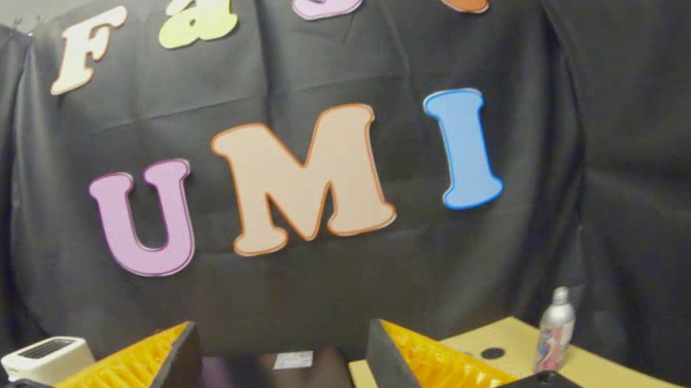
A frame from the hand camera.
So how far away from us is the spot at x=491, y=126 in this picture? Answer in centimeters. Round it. 76 centimeters
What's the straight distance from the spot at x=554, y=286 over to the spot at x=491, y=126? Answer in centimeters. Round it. 54 centimeters
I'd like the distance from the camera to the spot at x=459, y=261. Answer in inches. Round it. 30 inches
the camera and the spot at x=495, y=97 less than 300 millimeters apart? no
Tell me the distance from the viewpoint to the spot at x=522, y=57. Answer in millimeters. 770 millimeters
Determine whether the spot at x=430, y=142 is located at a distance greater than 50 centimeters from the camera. yes
